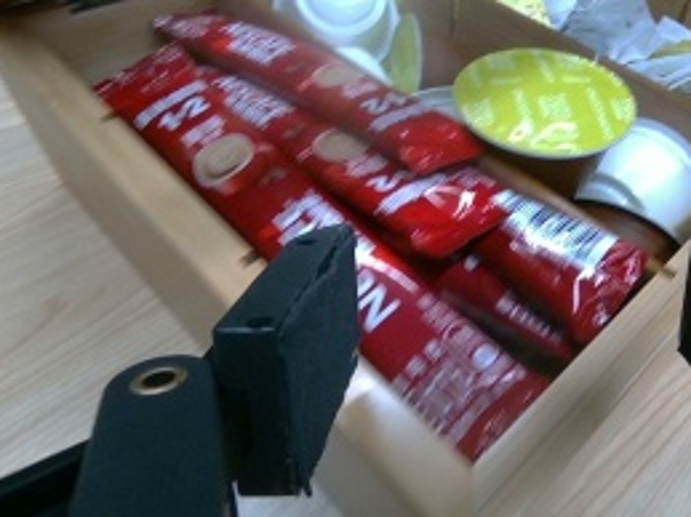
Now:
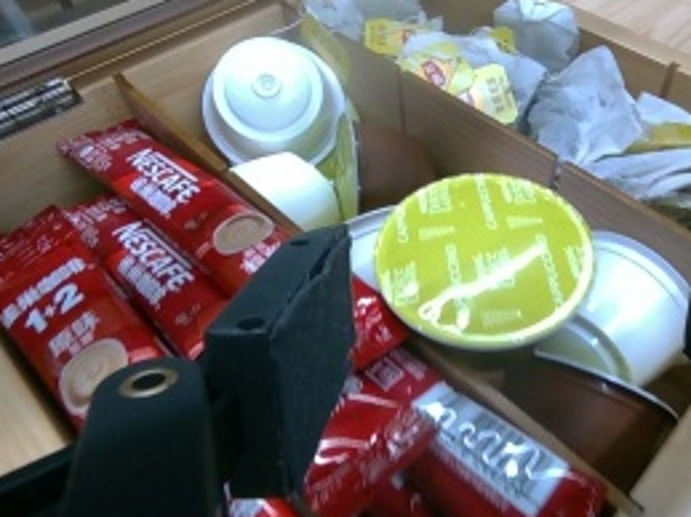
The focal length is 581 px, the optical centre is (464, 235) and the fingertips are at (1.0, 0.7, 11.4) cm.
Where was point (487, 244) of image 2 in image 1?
[546, 91]
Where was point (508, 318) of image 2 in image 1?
[567, 138]
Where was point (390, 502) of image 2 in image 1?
[463, 281]
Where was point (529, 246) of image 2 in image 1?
[581, 95]
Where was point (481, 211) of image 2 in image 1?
[540, 71]
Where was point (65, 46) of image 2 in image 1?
out of view
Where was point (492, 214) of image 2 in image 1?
[549, 74]
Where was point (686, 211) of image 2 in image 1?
out of view
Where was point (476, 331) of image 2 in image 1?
[541, 145]
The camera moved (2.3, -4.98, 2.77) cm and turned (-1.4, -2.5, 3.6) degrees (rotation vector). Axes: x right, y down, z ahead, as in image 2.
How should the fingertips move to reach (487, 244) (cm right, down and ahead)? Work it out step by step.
In image 1: (546, 91)
Lens distortion: small
Without the rotation = (546, 91) rotated by (1.4, 2.5, -3.6) degrees = (563, 69)
Shift in y = 69 − 244 = -175 px
Pixels from centre = 69 − 235 = -166 px
Depth = (focal length × move down − pixels from centre × move ahead) ÷ shift = (581 × (-4.98) − (-166) × 2.77) ÷ (-175) = (-2893.38 − (-459.82)) ÷ (-175) = -2433.56 ÷ (-175) = 13.9 cm
Right of the camera = (x − centre x) × depth ÷ focal length = (487 − 464) × 13.9 ÷ 581 = 0.6 cm
Down from the camera = (y − centre y) × depth ÷ focal length = (244 − 235) × 13.9 ÷ 581 = 0.2 cm
From the fingertips = (right, down, depth) − fingertips = (0.6, 0.2, 13.9) − (1.0, 0.7, 11.4) = (-0.4, -0.5, 2.5) cm
Would the fingertips close on that exact spot? no
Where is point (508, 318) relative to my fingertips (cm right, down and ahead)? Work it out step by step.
In image 1: (567, 138)
Lens distortion: small
Without the rotation = (567, 138) rotated by (1.4, 2.5, -3.6) degrees = (587, 115)
Shift in y = 115 − 318 = -203 px
Pixels from centre = 115 − 235 = -120 px
Depth = (focal length × move down − pixels from centre × move ahead) ÷ shift = (581 × (-4.98) − (-120) × 2.77) ÷ (-203) = (-2893.38 − (-332.4)) ÷ (-203) = -2560.98 ÷ (-203) = 12.6 cm
Right of the camera = (x − centre x) × depth ÷ focal length = (508 − 464) × 12.6 ÷ 581 = 1.0 cm
Down from the camera = (y − centre y) × depth ÷ focal length = (318 − 235) × 12.6 ÷ 581 = 1.8 cm
From the fingertips = (right, down, depth) − fingertips = (1.0, 1.8, 12.6) − (1.0, 0.7, 11.4) = (0.0, 1.1, 1.2) cm
Would the fingertips close on that exact spot? maybe
